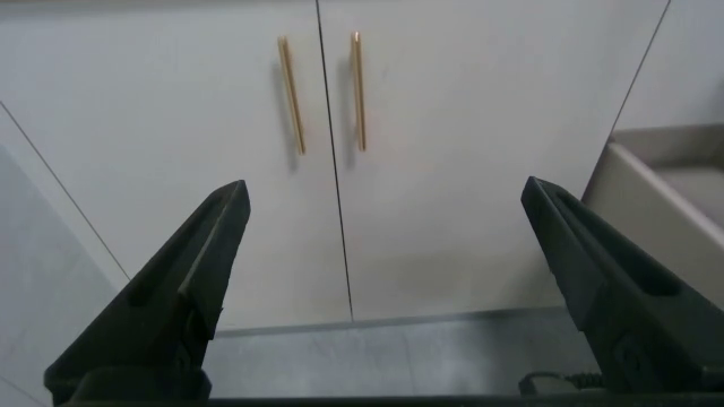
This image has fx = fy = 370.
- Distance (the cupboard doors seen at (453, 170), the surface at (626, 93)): 271 mm
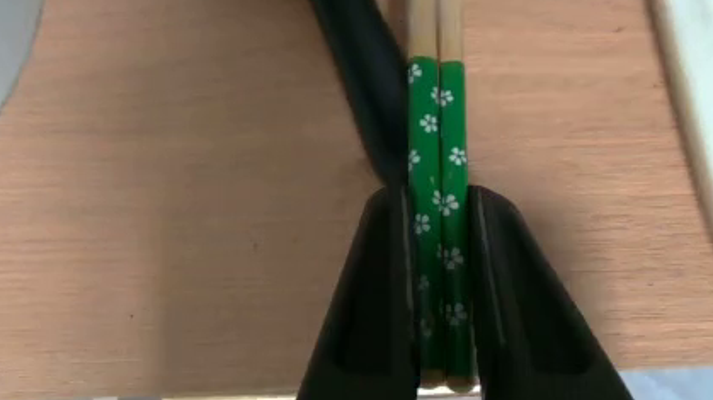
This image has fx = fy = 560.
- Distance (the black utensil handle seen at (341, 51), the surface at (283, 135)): 27 mm
